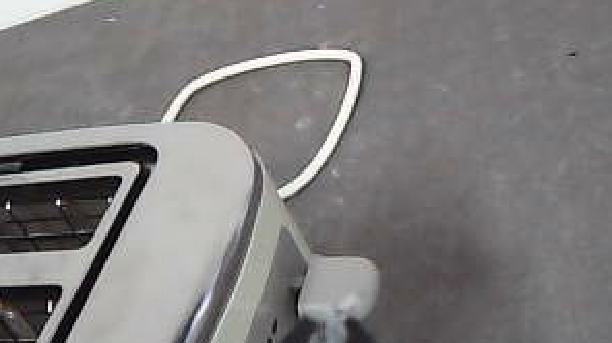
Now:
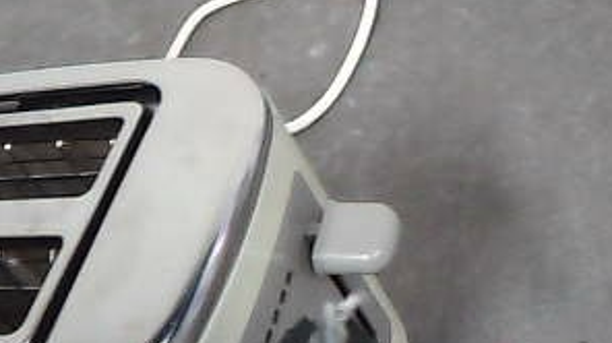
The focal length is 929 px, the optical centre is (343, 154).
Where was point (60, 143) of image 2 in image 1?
[59, 202]
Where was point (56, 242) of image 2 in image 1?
[56, 292]
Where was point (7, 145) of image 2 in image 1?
[7, 204]
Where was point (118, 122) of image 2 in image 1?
[117, 181]
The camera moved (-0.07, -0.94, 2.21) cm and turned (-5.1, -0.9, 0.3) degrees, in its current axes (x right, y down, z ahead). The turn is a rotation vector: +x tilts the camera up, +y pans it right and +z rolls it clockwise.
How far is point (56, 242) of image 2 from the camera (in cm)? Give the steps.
In image 1: (56, 292)
Lens distortion: small
Corrected for the turn = (56, 292) rotated by (5.1, 0.9, -0.3) degrees = (75, 209)
Parallax in y = 209 - 242 = -33 px
Pixels from centre = 209 - 154 = 55 px
Depth = (focal length * move down - pixels from centre * move ahead) / parallax = (929 * (-0.94) - 55 * 2.21) / (-33) = (-873.26 - 121.55) / (-33) = -994.81 / (-33) = 30.1 cm
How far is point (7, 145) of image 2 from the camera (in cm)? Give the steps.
In image 1: (7, 204)
Lens distortion: small
Corrected for the turn = (7, 204) rotated by (5.1, 0.9, -0.3) degrees = (24, 123)
Parallax in y = 123 - 145 = -22 px
Pixels from centre = 123 - 154 = -31 px
Depth = (focal length * move down - pixels from centre * move ahead) / parallax = (929 * (-0.94) - (-31) * 2.21) / (-22) = (-873.26 - (-68.51)) / (-22) = -804.75 / (-22) = 36.6 cm
